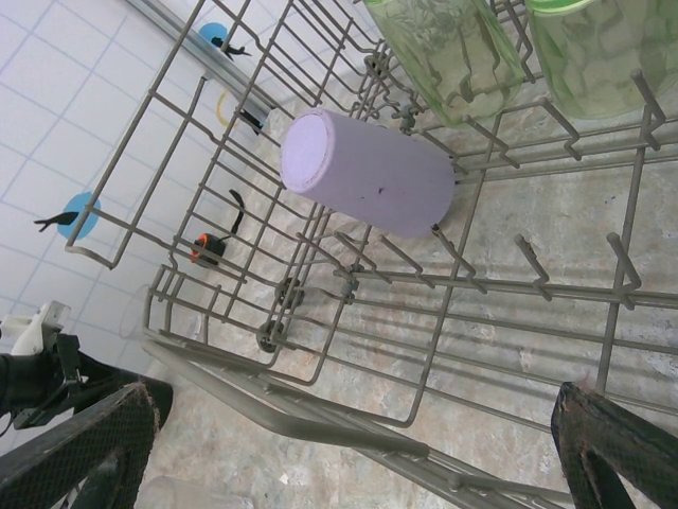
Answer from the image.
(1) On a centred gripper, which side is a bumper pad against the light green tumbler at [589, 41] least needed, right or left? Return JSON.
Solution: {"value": "left"}
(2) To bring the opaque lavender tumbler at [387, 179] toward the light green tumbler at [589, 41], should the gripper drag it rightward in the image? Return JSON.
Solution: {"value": "yes"}
